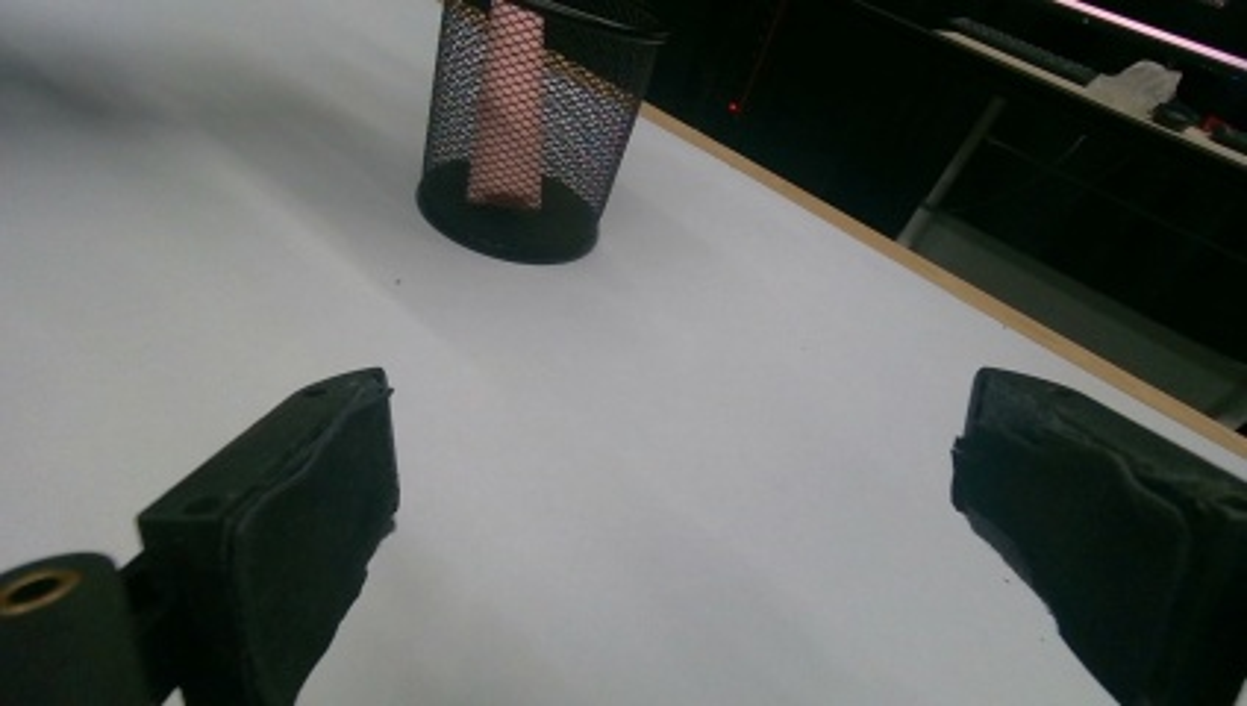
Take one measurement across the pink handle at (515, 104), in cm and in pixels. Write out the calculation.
Physical size ~ 2.4 cm
Endpoints: (478, 102), (542, 107)
Size in pixels = sqrt((542 - 478)**2 + (107 - 102)**2) = 64 px
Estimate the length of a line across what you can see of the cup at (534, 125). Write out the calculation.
Physical size ~ 7.7 cm
Endpoints: (431, 111), (626, 139)
Size in pixels = sqrt((626 - 431)**2 + (139 - 111)**2) = 197 px
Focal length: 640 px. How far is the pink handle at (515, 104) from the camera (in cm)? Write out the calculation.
Distance = focal length * physical size / size in pixels = 640 * 2.4 / 64 = 24.0 cm
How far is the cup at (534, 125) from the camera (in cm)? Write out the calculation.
Distance = focal length * physical size / size in pixels = 640 * 7.7 / 197 = 25.0 cm
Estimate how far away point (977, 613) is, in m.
0.195
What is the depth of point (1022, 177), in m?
1.476
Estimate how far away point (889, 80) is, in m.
1.551
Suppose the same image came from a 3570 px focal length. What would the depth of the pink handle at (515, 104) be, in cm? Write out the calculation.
Distance = focal length * physical size / size in pixels = 3570 * 2.4 / 64 = 133.9 cm
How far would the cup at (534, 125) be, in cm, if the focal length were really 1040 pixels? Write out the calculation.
Distance = focal length * physical size / size in pixels = 1040 * 7.7 / 197 = 40.6 cm
